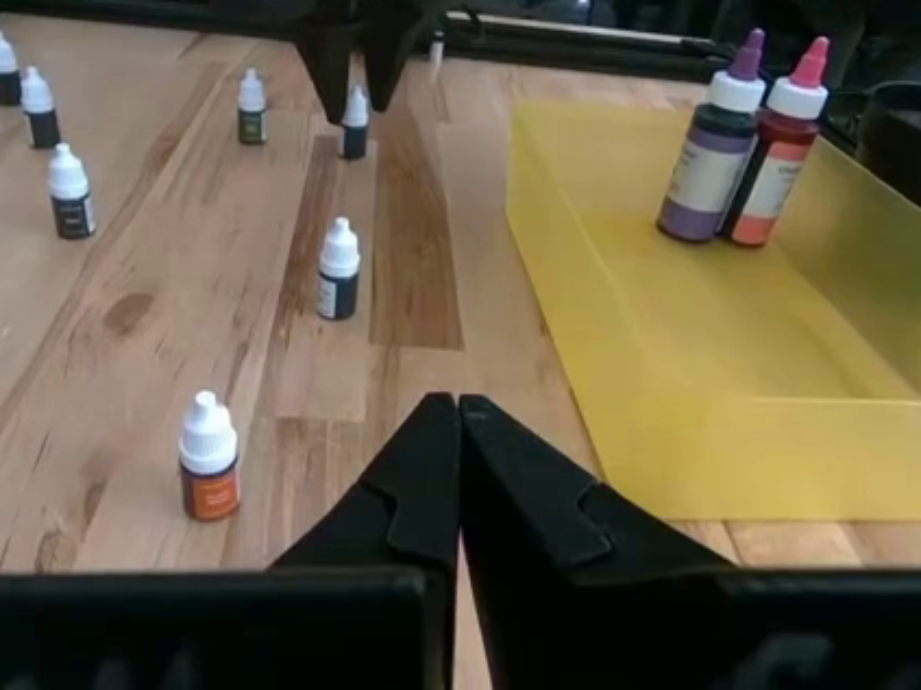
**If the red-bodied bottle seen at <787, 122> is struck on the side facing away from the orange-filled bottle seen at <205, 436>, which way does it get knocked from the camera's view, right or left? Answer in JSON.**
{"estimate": "left"}

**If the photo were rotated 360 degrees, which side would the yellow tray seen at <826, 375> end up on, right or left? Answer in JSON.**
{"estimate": "right"}

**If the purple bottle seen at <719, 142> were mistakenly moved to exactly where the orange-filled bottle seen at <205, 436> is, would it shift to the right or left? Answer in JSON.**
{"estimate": "left"}

